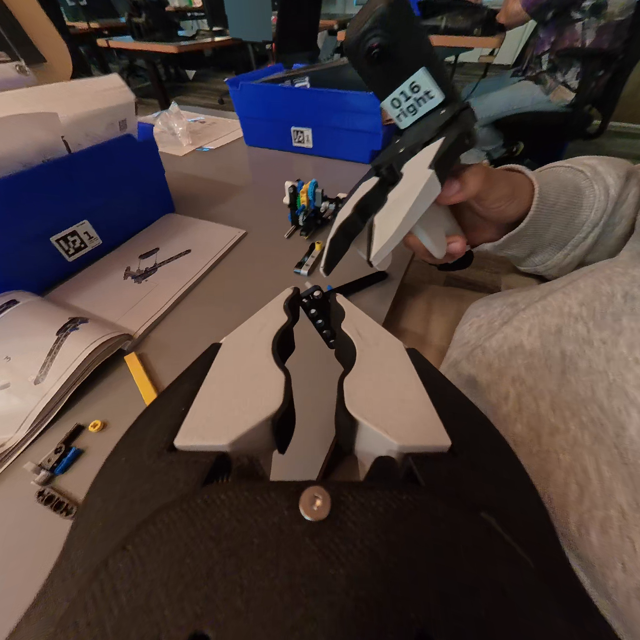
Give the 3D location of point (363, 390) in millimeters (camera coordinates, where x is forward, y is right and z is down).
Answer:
(78, 13, 21)

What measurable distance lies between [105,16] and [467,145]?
222.44 inches

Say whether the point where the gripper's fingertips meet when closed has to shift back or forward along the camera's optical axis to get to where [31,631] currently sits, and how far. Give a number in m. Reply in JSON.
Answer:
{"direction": "back", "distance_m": 0.113}

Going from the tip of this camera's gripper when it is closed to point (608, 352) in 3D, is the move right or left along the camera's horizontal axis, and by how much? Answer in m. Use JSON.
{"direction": "right", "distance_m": 0.151}

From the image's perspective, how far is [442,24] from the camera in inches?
46.09

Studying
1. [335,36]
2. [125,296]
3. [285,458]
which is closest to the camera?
[285,458]

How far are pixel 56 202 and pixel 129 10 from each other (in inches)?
102.68

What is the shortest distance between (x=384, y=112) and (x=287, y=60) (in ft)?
7.458

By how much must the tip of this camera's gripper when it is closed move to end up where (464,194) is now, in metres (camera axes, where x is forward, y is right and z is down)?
(0.046, 0.106, -0.078)

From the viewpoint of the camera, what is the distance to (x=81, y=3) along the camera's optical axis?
300.0cm

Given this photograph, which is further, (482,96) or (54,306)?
(482,96)

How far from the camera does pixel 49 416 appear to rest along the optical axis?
19.2 cm

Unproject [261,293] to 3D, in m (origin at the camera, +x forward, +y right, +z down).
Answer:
(0.279, -0.061, -0.027)

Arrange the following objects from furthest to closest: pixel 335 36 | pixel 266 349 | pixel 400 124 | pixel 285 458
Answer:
pixel 335 36, pixel 400 124, pixel 285 458, pixel 266 349

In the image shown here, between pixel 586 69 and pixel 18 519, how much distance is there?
7.275 feet

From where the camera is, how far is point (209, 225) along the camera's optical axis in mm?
355

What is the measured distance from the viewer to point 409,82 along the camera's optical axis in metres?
0.199

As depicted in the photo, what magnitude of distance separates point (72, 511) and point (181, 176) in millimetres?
478

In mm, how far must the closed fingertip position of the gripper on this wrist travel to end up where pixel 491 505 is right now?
117

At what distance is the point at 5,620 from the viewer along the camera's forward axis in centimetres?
13.3

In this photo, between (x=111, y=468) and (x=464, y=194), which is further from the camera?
(x=464, y=194)

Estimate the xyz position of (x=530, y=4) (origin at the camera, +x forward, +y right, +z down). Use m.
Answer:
(1.144, 0.897, -1.344)

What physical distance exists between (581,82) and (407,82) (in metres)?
1.878

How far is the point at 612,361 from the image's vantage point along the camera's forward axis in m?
0.137

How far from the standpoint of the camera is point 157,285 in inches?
11.12

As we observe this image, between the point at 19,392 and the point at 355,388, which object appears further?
the point at 19,392

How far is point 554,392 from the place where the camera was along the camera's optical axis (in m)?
0.138
